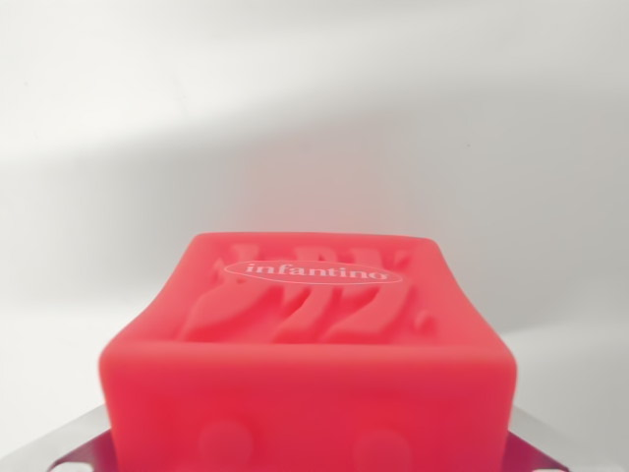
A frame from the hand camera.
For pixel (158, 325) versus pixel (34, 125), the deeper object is pixel (34, 125).
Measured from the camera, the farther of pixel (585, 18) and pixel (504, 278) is pixel (504, 278).
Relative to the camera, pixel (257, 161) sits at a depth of 13.7 cm.
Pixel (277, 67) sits 13.0 cm from the camera.
